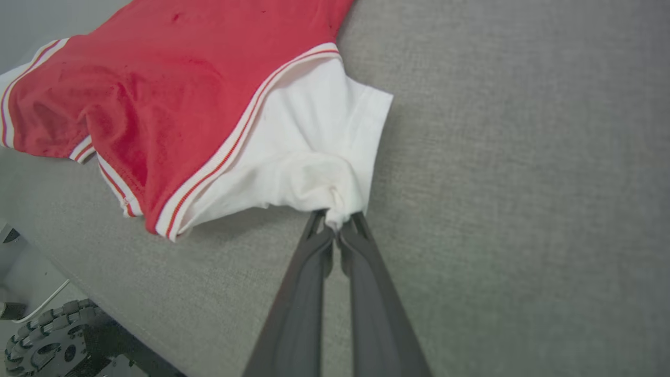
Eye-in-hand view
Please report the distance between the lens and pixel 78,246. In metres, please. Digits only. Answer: 0.194
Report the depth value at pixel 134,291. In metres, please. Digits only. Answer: 0.169
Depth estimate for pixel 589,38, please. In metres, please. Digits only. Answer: 0.152
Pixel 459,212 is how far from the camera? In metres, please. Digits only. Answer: 0.130
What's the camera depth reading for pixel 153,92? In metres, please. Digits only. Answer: 0.207
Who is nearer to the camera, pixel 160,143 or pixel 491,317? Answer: pixel 491,317
